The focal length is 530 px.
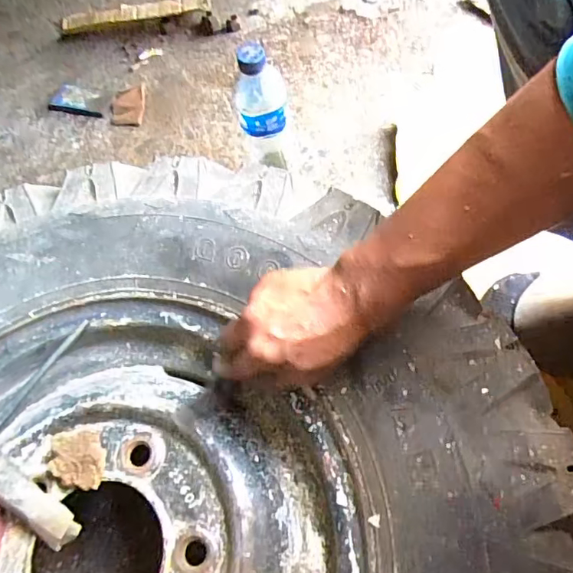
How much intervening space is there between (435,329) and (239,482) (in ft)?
0.668

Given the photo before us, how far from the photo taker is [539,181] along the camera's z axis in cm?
32.1

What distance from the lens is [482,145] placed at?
13.23 inches

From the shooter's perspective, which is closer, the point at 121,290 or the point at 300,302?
the point at 300,302

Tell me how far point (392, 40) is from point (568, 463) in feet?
2.390

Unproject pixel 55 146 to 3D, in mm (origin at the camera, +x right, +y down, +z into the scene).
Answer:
(-364, -220, 840)

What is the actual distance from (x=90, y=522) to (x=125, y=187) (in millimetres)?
368

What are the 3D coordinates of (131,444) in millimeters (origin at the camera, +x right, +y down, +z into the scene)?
(-137, 140, 472)

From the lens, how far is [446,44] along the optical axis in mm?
860

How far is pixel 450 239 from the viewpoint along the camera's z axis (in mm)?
349

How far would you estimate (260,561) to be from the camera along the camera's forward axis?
41.1cm

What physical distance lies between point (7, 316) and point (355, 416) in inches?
13.36

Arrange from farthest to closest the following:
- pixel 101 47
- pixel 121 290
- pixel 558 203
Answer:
1. pixel 101 47
2. pixel 121 290
3. pixel 558 203

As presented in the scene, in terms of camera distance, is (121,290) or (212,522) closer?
(212,522)

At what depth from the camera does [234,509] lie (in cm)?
42.4

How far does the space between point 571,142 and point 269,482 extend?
33.7 cm

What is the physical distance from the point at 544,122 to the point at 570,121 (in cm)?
1.4

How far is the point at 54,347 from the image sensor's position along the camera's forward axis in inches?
20.41

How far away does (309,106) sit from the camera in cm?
83.4

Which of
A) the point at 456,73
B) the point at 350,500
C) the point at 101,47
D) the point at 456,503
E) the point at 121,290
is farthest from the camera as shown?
the point at 101,47

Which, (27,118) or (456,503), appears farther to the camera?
(27,118)

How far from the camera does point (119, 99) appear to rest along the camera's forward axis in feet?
2.891

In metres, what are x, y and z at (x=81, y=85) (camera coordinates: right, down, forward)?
(-0.347, -0.340, 0.901)
